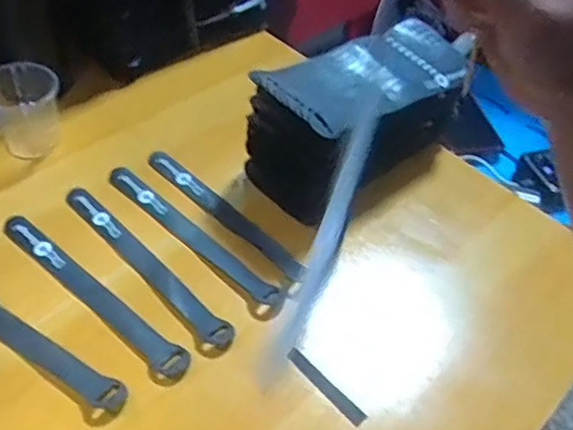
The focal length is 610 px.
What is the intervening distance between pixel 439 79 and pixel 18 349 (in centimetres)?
41.5

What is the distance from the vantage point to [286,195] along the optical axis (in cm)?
53.2

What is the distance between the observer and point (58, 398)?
0.41 meters

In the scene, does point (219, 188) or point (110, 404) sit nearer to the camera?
point (110, 404)

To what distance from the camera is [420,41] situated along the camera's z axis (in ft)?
1.85

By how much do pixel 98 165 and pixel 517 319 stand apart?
0.39 m

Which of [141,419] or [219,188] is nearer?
[141,419]

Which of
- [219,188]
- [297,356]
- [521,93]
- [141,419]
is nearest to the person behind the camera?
[521,93]

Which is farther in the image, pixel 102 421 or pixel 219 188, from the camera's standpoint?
pixel 219 188

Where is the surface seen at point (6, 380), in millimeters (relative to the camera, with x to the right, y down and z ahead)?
(-193, 114, 418)

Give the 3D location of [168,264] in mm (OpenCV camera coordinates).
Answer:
(-96, 40, 492)

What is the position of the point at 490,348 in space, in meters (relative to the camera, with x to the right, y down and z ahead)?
(0.163, 0.107, 0.492)

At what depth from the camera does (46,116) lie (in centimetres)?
56.9

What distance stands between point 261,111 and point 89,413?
0.26 m

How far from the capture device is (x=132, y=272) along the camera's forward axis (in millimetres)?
483

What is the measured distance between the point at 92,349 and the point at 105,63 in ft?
1.12

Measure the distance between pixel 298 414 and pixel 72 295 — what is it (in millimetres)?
194

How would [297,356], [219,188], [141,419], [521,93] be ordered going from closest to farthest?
1. [521,93]
2. [141,419]
3. [297,356]
4. [219,188]

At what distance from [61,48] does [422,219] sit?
0.41 meters

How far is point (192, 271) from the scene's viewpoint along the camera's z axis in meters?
0.49

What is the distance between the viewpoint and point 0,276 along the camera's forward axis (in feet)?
1.54

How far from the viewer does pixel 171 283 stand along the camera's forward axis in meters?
0.48

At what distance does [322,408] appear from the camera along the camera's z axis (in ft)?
1.39
